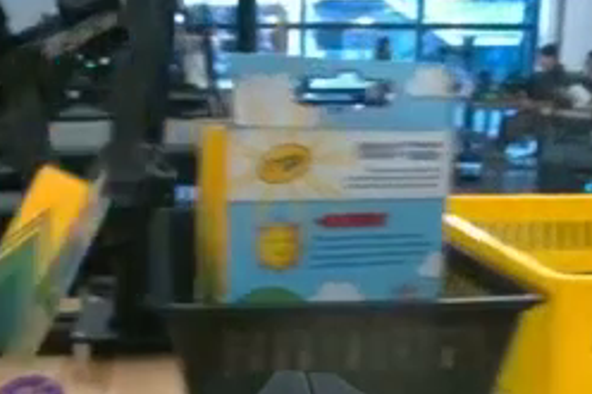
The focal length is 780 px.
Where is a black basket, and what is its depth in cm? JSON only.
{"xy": [418, 349], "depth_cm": 21.8}
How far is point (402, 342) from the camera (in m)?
0.216
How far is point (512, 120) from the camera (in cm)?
466.8
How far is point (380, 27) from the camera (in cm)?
483.3
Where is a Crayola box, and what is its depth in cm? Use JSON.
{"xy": [328, 158], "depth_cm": 22.0}
